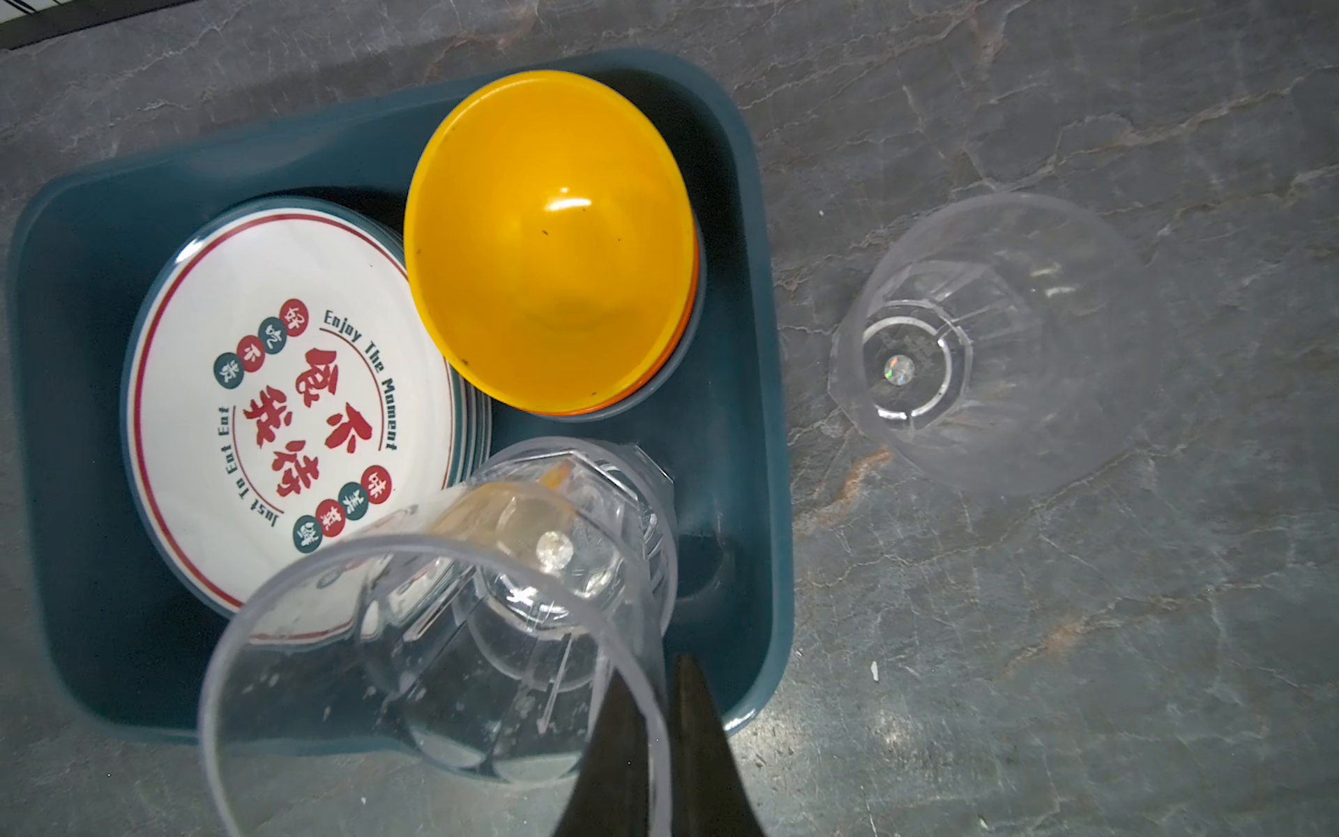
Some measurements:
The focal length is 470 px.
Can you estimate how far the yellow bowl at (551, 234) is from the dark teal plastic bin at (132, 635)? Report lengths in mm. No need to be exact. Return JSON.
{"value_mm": 297}
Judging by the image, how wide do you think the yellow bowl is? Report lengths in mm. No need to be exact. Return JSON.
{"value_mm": 110}
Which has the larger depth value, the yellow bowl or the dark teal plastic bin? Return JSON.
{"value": "dark teal plastic bin"}
